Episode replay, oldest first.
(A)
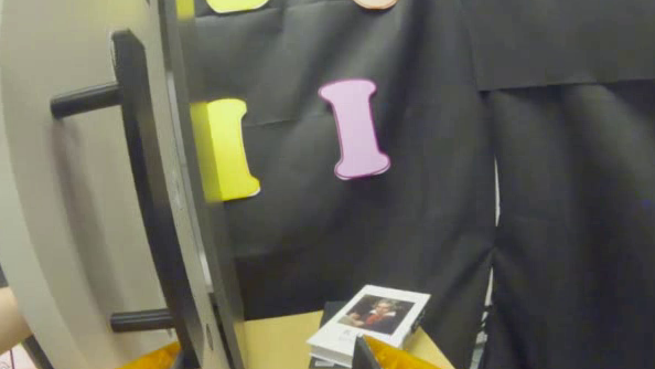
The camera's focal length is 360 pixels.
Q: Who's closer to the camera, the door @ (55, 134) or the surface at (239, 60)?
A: the door @ (55, 134)
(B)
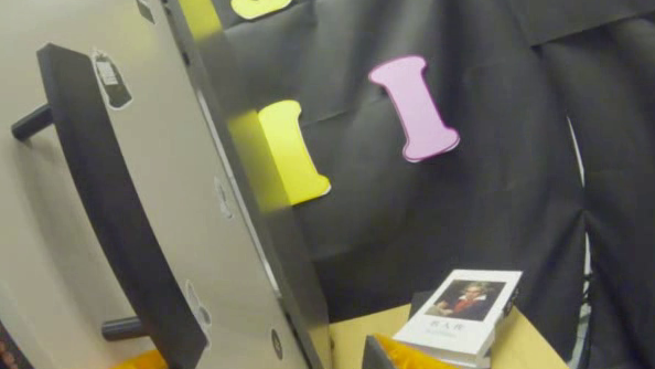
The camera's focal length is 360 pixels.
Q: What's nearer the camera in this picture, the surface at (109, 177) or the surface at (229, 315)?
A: the surface at (109, 177)
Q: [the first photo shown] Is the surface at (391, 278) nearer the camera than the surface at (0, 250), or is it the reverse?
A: the surface at (0, 250)
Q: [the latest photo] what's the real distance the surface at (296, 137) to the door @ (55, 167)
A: 711 mm
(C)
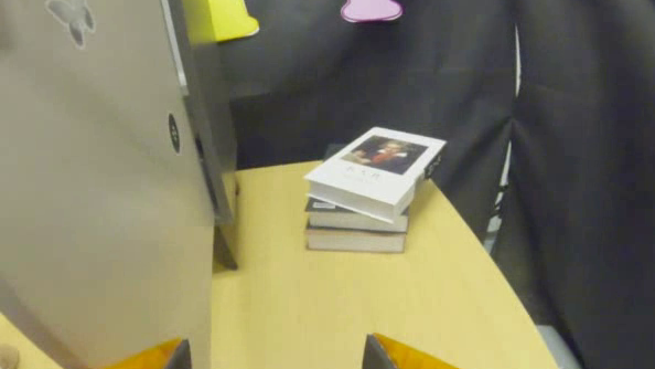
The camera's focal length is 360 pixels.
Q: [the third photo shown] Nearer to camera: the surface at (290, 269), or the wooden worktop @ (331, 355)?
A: the wooden worktop @ (331, 355)
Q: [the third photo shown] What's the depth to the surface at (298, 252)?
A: 558 mm
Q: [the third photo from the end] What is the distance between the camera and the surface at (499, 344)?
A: 993 mm
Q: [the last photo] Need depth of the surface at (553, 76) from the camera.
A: 768 mm
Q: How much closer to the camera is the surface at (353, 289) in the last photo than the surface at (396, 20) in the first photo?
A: 488 mm
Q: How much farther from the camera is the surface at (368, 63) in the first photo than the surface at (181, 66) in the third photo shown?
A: 605 mm
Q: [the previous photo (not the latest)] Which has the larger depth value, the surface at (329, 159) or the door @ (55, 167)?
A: the surface at (329, 159)
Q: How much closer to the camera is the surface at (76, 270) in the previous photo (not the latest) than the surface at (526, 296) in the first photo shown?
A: 802 mm
